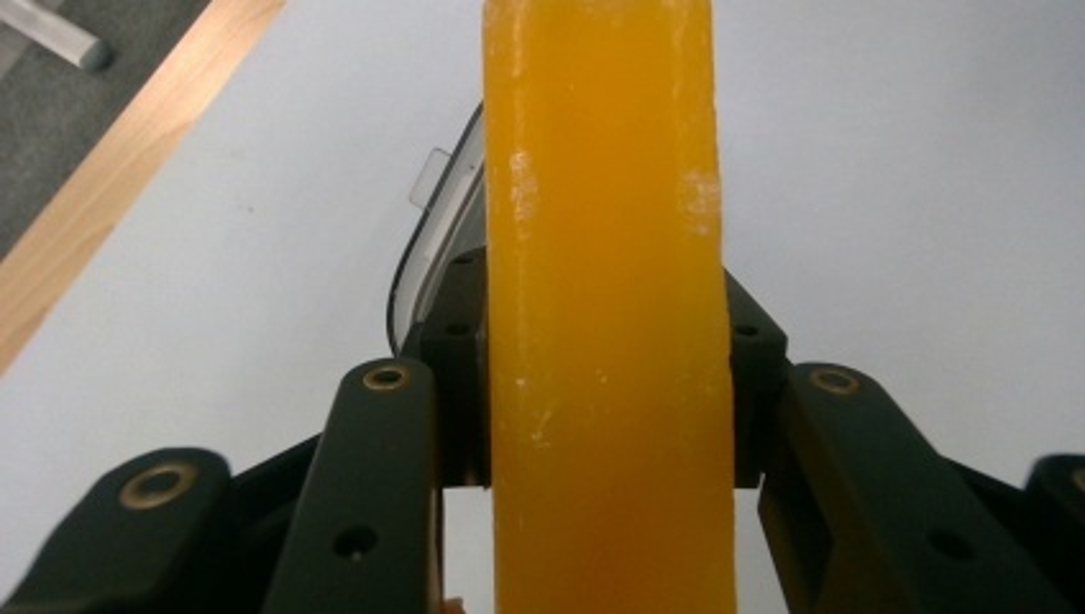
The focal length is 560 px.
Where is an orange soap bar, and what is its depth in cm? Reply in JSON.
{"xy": [607, 300], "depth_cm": 7.5}
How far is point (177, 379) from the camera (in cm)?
23.8
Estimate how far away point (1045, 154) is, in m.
0.22
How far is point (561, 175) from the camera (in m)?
0.08
